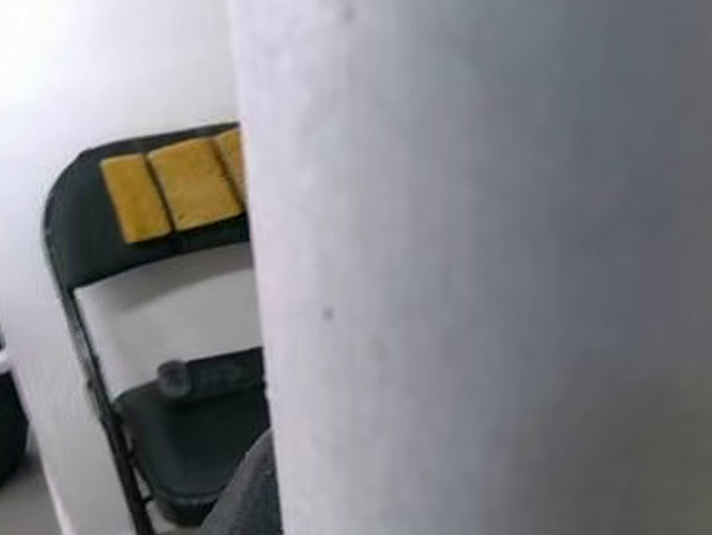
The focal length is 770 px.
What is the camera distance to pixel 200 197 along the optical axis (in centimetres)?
104.9

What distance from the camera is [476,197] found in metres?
0.049

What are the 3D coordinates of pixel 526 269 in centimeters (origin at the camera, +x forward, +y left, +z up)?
(4.9, -1.1, 0.0)

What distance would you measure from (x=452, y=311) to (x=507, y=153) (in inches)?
0.43

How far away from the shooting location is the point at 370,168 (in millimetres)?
52

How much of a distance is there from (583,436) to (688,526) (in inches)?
0.43

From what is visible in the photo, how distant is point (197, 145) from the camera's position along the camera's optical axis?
1.045m

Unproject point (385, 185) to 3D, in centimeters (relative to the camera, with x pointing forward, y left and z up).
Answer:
(5.1, -0.2, 0.5)

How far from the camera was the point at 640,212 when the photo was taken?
0.154ft

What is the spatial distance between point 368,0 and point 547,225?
0.018m

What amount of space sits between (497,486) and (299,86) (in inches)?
1.21

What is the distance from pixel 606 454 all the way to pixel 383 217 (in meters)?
0.022

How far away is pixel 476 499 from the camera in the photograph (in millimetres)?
53

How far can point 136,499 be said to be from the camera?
96.9 centimetres

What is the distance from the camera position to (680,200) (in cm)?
4.7

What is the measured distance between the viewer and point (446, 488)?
5.4 cm

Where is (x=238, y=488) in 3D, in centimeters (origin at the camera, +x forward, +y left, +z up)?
(7.8, 1.2, -2.2)

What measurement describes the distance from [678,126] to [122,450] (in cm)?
100.5
